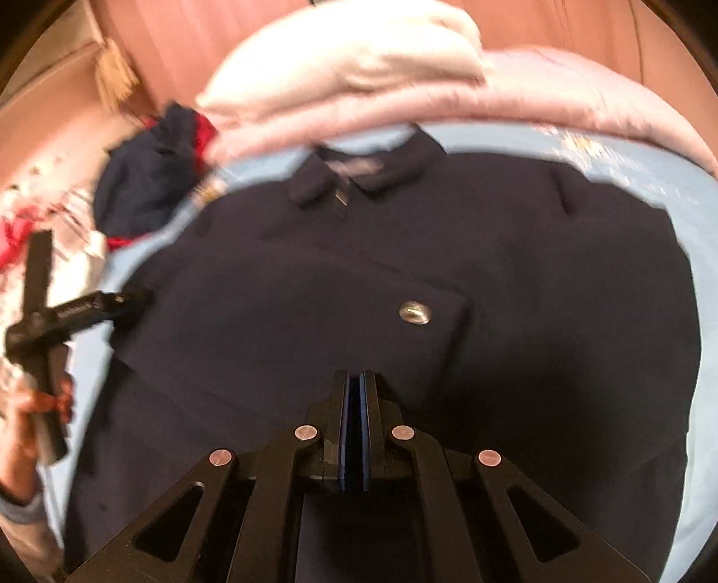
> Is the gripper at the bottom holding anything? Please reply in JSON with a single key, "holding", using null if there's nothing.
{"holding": null}
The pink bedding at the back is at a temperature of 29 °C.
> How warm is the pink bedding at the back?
The pink bedding is at 29 °C.
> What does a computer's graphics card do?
It does the calculations needed to draw images and send them to the screen.
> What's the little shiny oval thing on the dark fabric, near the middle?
A metal snap button
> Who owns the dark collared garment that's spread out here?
I can't tell from the photo who owns it.
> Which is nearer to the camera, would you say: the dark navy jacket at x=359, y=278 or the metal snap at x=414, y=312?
The metal snap
